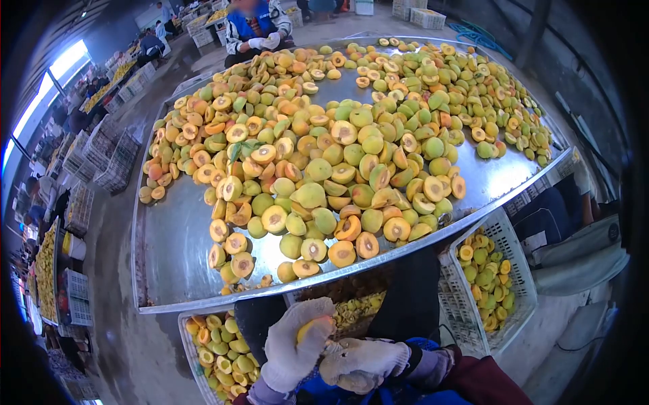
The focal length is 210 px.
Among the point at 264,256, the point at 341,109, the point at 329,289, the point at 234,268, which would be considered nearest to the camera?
the point at 234,268

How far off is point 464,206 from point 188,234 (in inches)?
33.90

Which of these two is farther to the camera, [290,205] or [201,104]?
[201,104]

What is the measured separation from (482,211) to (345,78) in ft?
2.416

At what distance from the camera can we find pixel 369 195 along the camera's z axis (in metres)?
0.495

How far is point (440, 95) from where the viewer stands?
1.894 ft

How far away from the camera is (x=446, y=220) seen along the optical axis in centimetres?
46.1

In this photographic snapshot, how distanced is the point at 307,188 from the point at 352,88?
542mm

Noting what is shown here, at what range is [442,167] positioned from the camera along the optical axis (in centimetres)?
51.7

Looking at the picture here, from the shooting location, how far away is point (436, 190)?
1.612 ft

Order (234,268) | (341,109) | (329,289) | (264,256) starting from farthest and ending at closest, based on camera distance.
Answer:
(329,289), (341,109), (264,256), (234,268)

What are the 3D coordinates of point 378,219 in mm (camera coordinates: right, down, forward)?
(141, 44, 470)

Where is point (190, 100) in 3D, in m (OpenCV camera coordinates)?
(-0.482, -0.380, 0.609)

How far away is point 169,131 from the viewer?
24.00 inches

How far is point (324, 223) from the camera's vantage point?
18.65 inches

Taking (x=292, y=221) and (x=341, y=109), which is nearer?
(x=292, y=221)

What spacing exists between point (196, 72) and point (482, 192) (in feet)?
9.415

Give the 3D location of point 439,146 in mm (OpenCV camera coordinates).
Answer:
(349, -156, 509)

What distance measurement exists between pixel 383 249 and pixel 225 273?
1.344ft

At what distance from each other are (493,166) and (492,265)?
16.43 inches

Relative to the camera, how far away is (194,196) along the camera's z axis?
0.623 metres

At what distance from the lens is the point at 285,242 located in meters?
0.499
